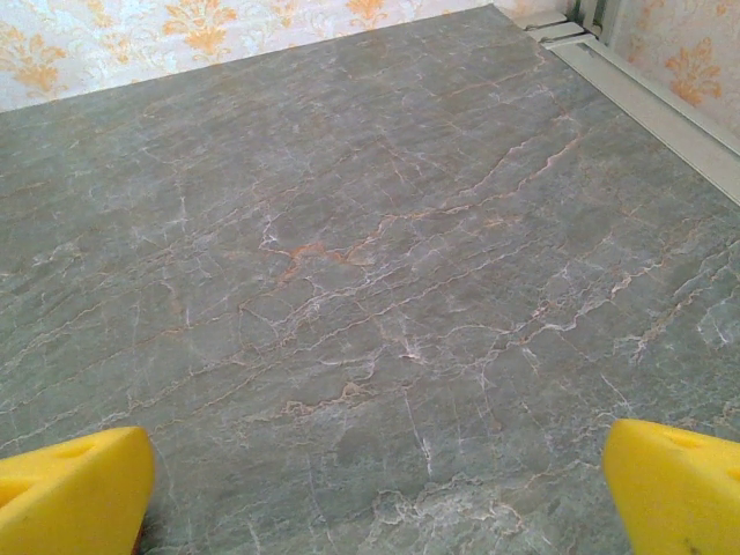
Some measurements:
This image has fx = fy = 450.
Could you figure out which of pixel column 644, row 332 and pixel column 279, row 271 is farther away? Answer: Pixel column 279, row 271.
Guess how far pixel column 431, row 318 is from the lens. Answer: 19.3 cm.
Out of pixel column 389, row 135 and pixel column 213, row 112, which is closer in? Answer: Pixel column 389, row 135.
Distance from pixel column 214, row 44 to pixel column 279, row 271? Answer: 27.5 cm.
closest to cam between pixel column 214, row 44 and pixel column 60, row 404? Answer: Pixel column 60, row 404.
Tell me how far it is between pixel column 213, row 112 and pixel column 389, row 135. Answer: 14.4 cm.
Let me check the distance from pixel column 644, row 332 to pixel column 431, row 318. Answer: 8.4 cm.
